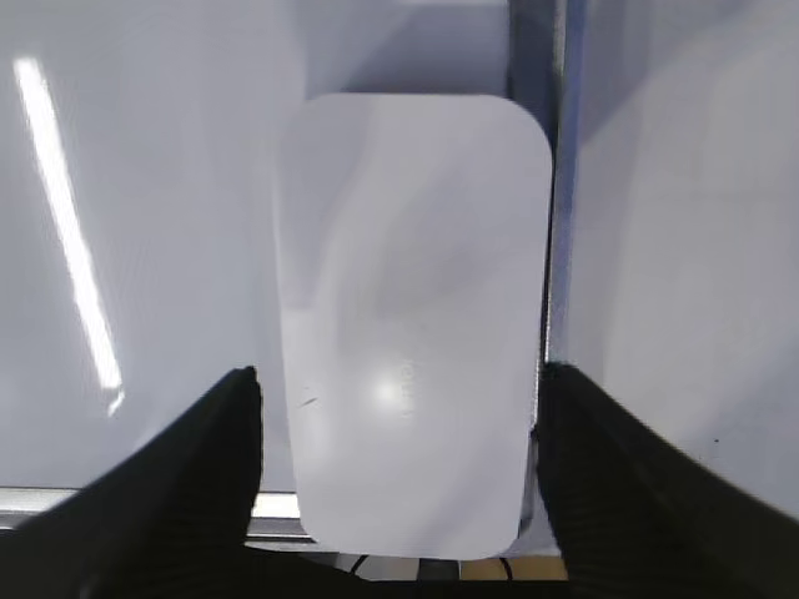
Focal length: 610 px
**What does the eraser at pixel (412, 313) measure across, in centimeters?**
I'd say 6.5 cm.

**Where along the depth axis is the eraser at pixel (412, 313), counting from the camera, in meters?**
0.152 m from the camera.

